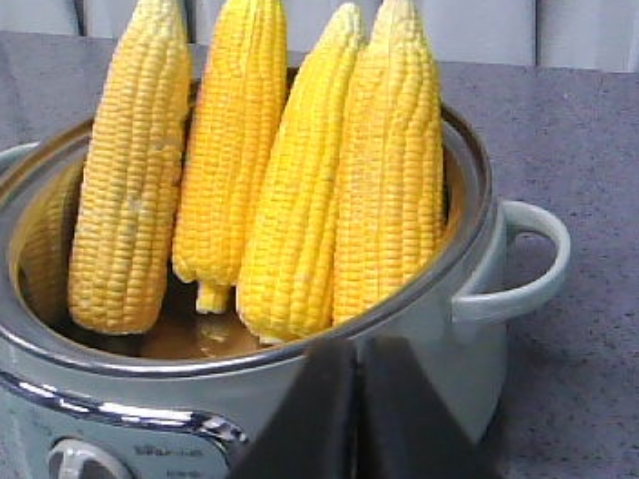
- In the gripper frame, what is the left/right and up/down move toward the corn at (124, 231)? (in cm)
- To line the gripper up with the corn at (124, 231) in its own frame, it should move 11.3cm left and 11.0cm down.
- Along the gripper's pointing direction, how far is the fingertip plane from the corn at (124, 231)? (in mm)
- The corn at (124, 231) is 305mm ahead.
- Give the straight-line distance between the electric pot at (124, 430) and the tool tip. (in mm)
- The fingertips are 232mm from the electric pot at (124, 430).
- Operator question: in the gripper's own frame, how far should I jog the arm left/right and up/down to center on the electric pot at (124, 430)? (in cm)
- The sideways and vertical offset from the gripper's axis to the electric pot at (124, 430) is 8.4cm left and 13.0cm down.
